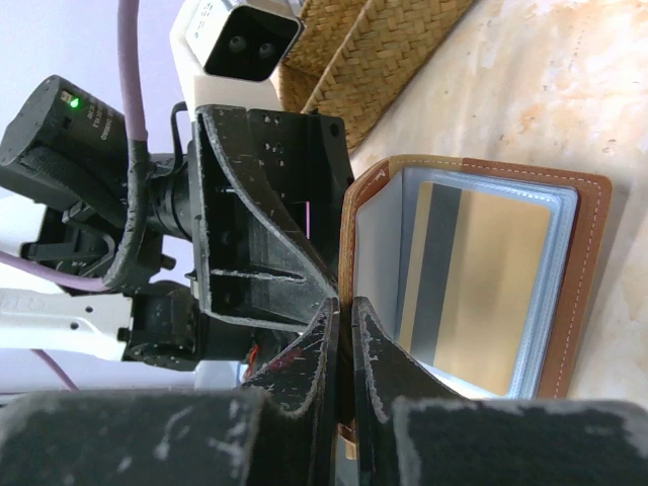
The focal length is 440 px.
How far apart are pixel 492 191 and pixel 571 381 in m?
0.09

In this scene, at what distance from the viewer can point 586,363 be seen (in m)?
0.17

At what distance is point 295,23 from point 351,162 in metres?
0.17

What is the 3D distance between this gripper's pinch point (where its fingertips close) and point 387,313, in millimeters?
47

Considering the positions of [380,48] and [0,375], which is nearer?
[380,48]

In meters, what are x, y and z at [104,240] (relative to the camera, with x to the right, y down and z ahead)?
(-0.145, -0.002, 0.304)

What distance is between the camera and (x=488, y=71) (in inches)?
9.52

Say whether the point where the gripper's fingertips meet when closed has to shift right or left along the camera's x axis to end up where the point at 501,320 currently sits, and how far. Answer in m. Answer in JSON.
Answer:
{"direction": "right", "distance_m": 0.063}

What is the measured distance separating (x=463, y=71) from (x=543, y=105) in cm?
7.3

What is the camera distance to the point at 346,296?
138 mm

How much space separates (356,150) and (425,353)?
22.5 cm

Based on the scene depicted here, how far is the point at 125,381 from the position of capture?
748 millimetres

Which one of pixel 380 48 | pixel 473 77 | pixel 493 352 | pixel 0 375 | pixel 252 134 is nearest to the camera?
pixel 493 352

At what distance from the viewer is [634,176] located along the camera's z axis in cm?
16.0

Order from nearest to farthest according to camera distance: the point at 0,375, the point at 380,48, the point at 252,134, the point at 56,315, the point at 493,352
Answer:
the point at 493,352 → the point at 252,134 → the point at 380,48 → the point at 56,315 → the point at 0,375

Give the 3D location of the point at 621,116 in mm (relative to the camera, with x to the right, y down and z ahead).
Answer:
(121, -51, 167)

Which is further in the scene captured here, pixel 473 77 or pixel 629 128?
pixel 473 77

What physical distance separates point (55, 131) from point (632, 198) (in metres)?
0.27

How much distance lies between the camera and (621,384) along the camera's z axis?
0.506 ft

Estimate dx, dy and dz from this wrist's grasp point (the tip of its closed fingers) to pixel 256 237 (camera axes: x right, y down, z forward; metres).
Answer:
(-0.039, -0.024, 0.057)

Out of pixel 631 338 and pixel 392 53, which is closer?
pixel 631 338

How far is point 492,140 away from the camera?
0.23 m

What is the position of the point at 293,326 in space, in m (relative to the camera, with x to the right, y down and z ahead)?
(-0.013, 0.037, 0.195)

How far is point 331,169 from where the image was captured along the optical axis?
230 mm

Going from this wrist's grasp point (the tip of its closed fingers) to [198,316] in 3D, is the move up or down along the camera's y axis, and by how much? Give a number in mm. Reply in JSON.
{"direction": "down", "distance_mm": 61}

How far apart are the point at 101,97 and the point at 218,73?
1.852ft

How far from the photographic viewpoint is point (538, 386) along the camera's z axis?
166 millimetres
